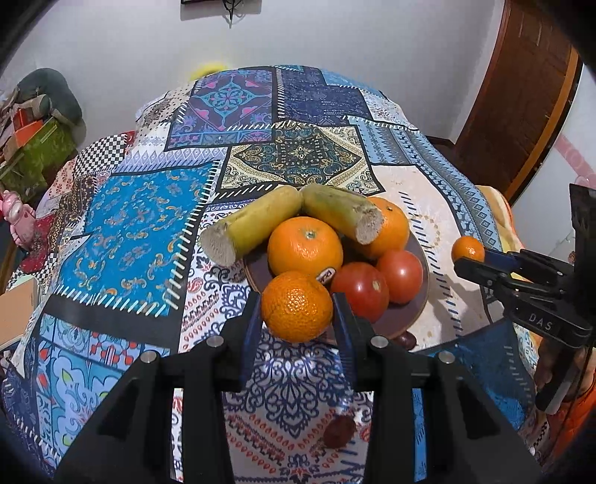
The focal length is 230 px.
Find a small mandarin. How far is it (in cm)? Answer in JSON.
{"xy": [297, 306], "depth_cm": 10.6}
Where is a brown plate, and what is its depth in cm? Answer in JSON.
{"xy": [419, 298], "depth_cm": 19.7}
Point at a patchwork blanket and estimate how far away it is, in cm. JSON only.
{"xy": [141, 223], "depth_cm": 23.1}
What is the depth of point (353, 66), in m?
1.10
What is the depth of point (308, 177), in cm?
31.5
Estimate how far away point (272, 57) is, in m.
0.97
